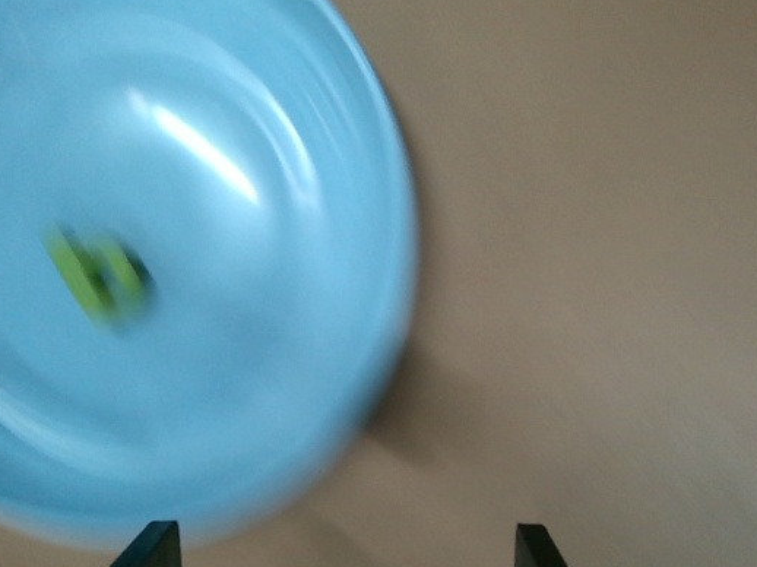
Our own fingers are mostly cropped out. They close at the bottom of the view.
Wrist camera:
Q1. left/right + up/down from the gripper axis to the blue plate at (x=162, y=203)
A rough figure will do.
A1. left 3 in and up 4 in

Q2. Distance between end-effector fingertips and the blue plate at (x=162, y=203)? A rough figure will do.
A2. 5 in

